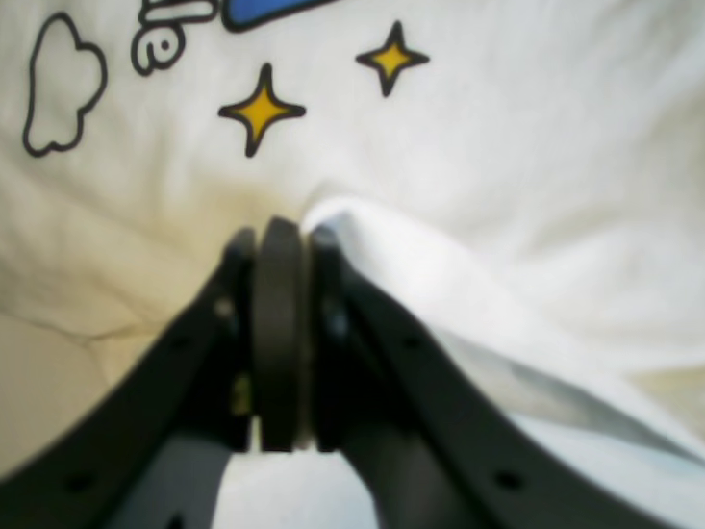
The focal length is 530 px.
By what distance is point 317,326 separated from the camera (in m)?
0.094

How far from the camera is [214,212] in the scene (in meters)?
0.182

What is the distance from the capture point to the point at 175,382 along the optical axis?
0.236 ft

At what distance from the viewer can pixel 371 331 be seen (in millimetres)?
88

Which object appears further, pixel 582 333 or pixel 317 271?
pixel 582 333

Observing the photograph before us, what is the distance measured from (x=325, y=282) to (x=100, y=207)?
5.34 inches

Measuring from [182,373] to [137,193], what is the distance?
0.136 meters

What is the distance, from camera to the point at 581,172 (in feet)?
0.520

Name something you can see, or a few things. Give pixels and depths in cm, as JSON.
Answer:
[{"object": "T-shirt", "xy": [546, 139], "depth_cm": 16.2}]

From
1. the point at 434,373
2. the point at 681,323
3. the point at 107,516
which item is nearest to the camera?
the point at 107,516

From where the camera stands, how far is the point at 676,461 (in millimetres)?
149

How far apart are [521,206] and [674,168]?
1.53 inches

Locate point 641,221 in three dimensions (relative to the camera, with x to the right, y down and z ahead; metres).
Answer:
(0.078, -0.011, 0.153)

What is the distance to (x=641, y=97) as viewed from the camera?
15.5 cm

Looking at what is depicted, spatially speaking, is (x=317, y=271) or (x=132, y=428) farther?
(x=317, y=271)

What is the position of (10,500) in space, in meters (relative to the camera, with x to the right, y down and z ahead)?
(-0.036, 0.025, 0.050)

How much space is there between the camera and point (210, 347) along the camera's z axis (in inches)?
3.21

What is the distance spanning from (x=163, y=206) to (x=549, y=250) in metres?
0.129
